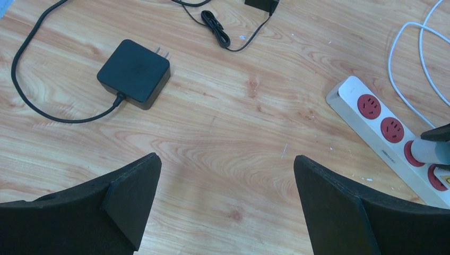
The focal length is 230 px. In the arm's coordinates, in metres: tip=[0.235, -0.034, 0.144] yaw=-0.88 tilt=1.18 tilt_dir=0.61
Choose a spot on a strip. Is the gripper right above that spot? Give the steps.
Strip: pixel (349, 93)
Where the gripper would land: (207, 177)
Gap right in the image: about 0.188 m
Gap up in the image: about 0.119 m
Image right, in the arm's axes = (cos(yaw), sin(yaw)) = (cos(-0.88), sin(-0.88)) = (0.637, -0.771)
Image up, in the arm's axes = (-sin(yaw), cos(yaw)) = (0.771, 0.637)
Move = gap right * image right + gap up * image up = 0.188 * (0.637, -0.771) + 0.119 * (0.771, 0.637) = (0.212, -0.069) m
Goal = tip + move = (0.235, -0.034) + (0.212, -0.069) = (0.447, -0.103) m
Distance to move = sqrt(0.212^2 + (-0.069)^2) = 0.223 m
Lined up (within 0.02 m)? 0.223 >= 0.02, so no
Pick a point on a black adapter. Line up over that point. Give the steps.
Black adapter: pixel (134, 71)
Where the gripper would land: (207, 177)
Gap right in the image: about -0.092 m
Gap up in the image: about 0.111 m
Image right, in the arm's axes = (cos(yaw), sin(yaw)) = (cos(-0.88), sin(-0.88)) = (0.637, -0.771)
Image up, in the arm's axes = (-sin(yaw), cos(yaw)) = (0.771, 0.637)
Move = gap right * image right + gap up * image up = -0.092 * (0.637, -0.771) + 0.111 * (0.771, 0.637) = (0.027, 0.142) m
Goal = tip + move = (0.235, -0.034) + (0.027, 0.142) = (0.262, 0.108) m
Distance to move = sqrt(0.027^2 + 0.142^2) = 0.145 m
Lined up before the move (within 0.02 m)? 0.145 >= 0.02, so no
